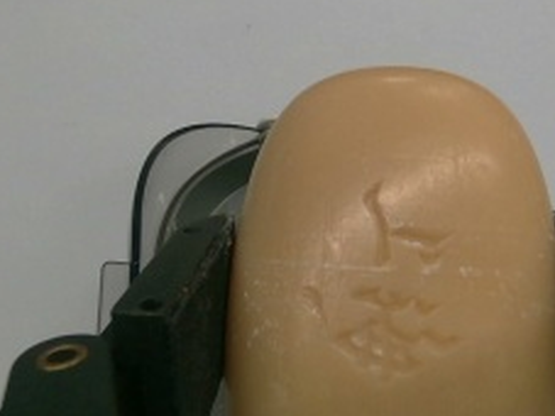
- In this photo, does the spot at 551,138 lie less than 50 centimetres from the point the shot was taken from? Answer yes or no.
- yes
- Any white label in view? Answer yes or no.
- no
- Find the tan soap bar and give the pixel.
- 399,304
